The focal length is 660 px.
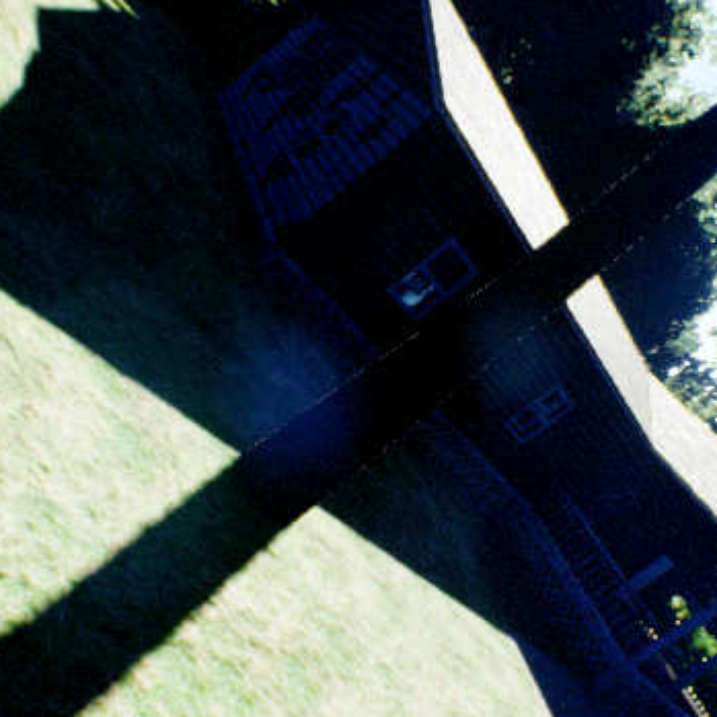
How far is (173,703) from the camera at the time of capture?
13.9ft

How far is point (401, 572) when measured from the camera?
9128 mm

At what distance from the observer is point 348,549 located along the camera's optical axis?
8124 millimetres

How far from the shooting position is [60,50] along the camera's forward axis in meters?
9.16

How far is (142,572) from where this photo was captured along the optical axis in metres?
4.84

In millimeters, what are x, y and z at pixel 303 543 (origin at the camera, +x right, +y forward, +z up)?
(-570, 7221, -2028)

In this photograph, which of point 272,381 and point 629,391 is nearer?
point 272,381

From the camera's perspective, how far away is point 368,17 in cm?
1575

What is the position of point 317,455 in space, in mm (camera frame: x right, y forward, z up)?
(-385, 6758, -994)

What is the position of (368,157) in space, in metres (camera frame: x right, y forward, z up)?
(0.23, 11.29, 3.41)

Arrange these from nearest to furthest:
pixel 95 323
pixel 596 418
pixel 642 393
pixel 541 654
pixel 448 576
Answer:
1. pixel 95 323
2. pixel 448 576
3. pixel 541 654
4. pixel 596 418
5. pixel 642 393

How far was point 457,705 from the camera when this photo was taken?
7.67 m

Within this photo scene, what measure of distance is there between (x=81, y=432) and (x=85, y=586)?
1429mm

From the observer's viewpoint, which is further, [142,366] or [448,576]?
[448,576]

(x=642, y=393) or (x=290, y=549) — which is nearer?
(x=290, y=549)

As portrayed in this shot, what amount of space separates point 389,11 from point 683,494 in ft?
46.2

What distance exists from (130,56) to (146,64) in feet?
3.03

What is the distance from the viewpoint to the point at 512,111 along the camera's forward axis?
53.0 m

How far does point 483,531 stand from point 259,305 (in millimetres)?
8373

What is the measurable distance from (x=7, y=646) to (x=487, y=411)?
40.6 feet

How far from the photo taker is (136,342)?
7.20m

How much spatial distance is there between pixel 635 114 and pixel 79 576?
4924cm

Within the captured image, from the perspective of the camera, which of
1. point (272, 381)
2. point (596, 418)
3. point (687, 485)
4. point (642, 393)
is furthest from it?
point (642, 393)
